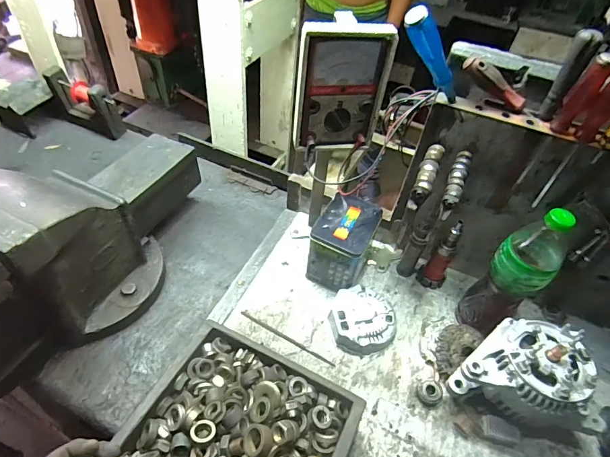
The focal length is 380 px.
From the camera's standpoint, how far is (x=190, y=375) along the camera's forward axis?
508 millimetres

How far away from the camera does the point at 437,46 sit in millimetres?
422

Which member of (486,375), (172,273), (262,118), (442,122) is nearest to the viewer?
(486,375)

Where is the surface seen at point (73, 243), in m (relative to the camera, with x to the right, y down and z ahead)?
(-0.323, 0.021, 0.530)

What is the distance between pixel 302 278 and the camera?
72.5 cm

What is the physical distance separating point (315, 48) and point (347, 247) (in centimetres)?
30.1

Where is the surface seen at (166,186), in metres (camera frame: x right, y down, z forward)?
(-0.264, -0.079, 0.729)

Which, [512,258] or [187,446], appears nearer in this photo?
[187,446]

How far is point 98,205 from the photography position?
0.562m

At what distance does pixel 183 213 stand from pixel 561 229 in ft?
2.329

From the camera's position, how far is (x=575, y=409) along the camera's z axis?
1.601 ft

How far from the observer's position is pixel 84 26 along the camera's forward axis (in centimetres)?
230.1

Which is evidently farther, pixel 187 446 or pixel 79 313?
pixel 79 313

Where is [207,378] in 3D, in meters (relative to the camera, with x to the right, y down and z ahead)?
(-0.132, 0.202, 0.513)

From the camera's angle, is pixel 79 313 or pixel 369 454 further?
pixel 79 313

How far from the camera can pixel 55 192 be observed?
56.2cm

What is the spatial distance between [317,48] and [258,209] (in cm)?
46.7

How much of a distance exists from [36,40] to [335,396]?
127.4 centimetres

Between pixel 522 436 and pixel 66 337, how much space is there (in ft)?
2.335

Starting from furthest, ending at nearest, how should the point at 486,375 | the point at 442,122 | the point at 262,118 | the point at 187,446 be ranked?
the point at 262,118 > the point at 442,122 > the point at 486,375 > the point at 187,446

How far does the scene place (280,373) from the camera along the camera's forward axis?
0.515 meters

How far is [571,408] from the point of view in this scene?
0.488m

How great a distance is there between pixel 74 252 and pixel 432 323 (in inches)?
22.85
